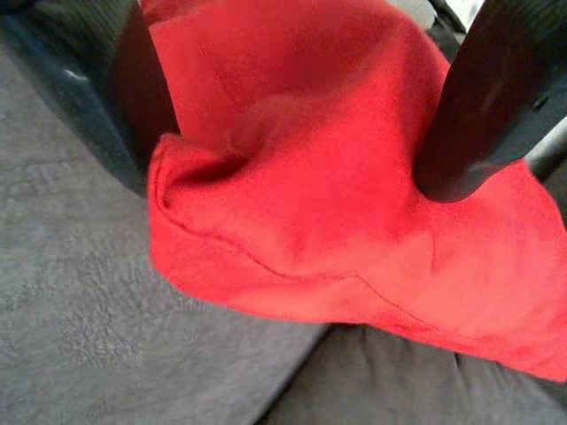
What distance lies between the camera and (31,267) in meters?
0.142

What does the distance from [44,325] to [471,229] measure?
17.5 cm

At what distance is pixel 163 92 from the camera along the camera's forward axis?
7.8cm

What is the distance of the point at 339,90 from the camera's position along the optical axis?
3.47 inches

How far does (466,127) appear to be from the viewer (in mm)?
72

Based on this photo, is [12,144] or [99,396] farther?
[99,396]

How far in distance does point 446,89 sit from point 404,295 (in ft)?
0.208

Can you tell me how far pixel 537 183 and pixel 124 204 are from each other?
174mm

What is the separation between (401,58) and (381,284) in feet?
0.207

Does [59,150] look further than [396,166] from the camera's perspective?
Yes

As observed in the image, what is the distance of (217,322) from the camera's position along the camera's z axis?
206mm

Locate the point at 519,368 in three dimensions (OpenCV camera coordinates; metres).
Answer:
(0.132, 0.089, 0.196)

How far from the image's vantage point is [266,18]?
123 mm

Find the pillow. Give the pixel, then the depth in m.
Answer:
(319, 204), 0.077 m

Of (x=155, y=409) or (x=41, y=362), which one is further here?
(x=155, y=409)

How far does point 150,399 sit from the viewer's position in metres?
0.197

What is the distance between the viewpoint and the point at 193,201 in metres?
0.064

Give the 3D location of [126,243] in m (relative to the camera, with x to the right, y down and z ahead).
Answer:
(-0.074, 0.015, 0.161)
